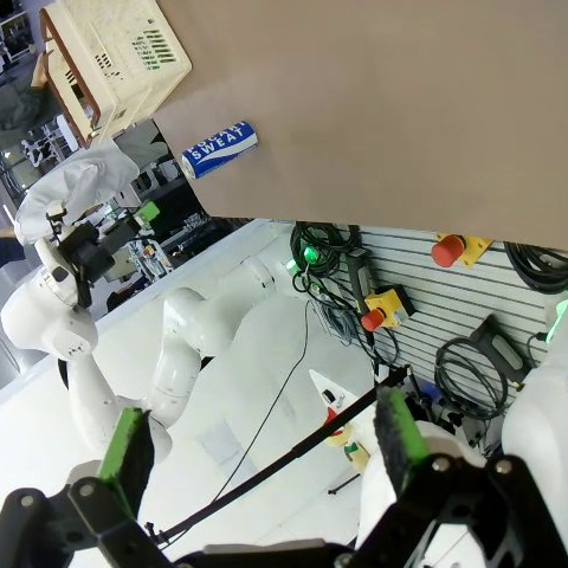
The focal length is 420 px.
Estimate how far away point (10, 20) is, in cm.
420.2
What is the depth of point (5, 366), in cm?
308.4
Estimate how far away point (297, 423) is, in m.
2.343
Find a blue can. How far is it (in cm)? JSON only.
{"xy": [220, 147], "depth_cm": 68.2}
